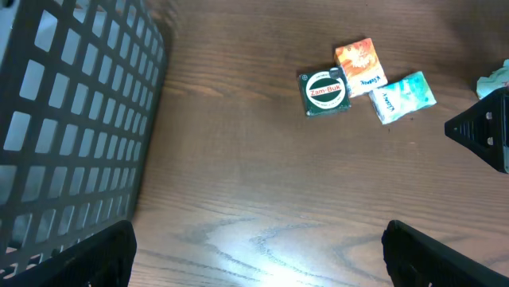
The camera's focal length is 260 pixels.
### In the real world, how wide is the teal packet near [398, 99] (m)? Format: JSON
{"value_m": 0.044}

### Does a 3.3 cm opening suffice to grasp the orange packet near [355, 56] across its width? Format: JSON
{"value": false}

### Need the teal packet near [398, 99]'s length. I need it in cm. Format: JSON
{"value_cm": 7.7}

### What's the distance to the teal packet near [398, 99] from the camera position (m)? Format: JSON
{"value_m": 0.355}

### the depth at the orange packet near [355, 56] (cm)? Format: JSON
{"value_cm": 37.2}

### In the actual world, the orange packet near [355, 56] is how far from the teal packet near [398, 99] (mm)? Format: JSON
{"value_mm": 86}

